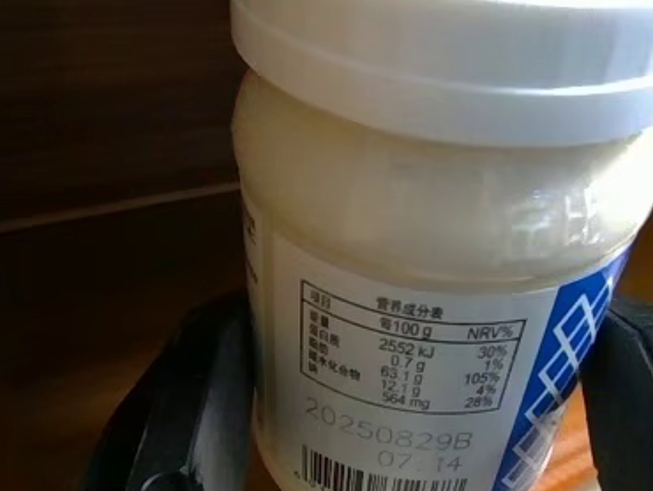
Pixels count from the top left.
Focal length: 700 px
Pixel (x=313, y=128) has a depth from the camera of 7 cm.
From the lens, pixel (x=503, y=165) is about 7 cm away.
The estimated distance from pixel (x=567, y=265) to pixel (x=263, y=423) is 6 cm.
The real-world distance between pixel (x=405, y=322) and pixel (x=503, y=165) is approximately 2 cm.
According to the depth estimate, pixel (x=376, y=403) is 8 cm from the camera.
